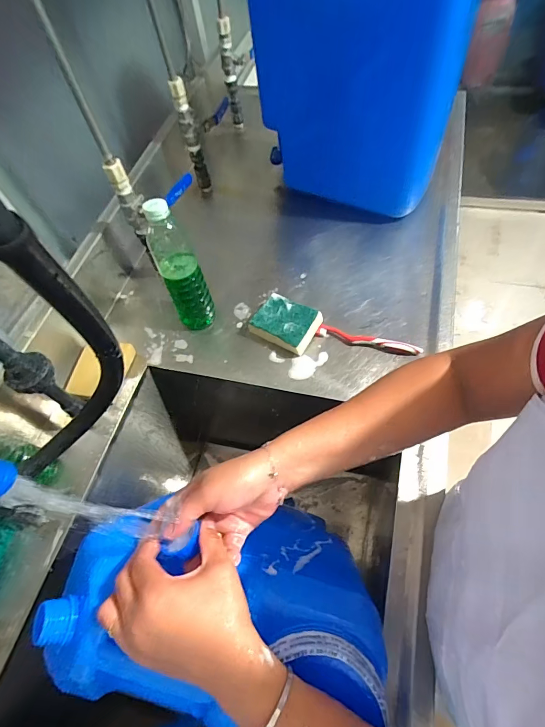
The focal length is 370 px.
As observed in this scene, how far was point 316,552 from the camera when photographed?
440 millimetres

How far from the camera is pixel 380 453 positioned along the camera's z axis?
0.36 metres

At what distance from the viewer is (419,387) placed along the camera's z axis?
1.181 ft

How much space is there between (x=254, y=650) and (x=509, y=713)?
0.545 ft

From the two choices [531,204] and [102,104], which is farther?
[531,204]

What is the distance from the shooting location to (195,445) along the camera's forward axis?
0.90 metres

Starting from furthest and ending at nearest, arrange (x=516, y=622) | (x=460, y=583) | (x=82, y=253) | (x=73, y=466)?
(x=82, y=253) > (x=73, y=466) > (x=460, y=583) > (x=516, y=622)

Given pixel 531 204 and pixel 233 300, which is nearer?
pixel 233 300

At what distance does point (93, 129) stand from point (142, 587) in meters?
0.57

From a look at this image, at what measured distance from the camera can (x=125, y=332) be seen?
2.309ft

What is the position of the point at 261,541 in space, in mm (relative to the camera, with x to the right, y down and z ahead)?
(-12, 210, 422)

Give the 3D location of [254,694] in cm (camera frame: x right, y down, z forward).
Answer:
(-1.2, 23.3, 24.4)

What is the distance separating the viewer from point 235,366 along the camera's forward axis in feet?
2.03

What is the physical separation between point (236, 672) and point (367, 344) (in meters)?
0.47

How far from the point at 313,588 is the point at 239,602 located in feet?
0.35

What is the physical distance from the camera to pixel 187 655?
0.839ft

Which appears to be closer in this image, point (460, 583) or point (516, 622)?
point (516, 622)

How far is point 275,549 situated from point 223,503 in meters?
0.14

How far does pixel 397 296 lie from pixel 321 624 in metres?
0.52

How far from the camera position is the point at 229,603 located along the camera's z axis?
0.905 feet

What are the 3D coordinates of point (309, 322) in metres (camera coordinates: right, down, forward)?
(0.060, -0.063, 0.600)

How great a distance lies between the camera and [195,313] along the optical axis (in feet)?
2.10

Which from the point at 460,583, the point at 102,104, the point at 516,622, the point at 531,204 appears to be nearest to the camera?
the point at 516,622
